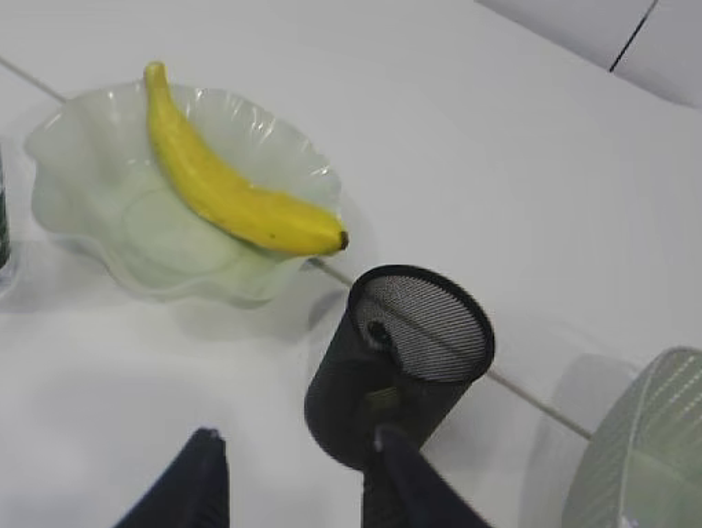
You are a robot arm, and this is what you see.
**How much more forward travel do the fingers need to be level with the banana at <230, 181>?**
39.4 cm

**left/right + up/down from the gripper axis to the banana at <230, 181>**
left 3.9 cm / down 5.1 cm

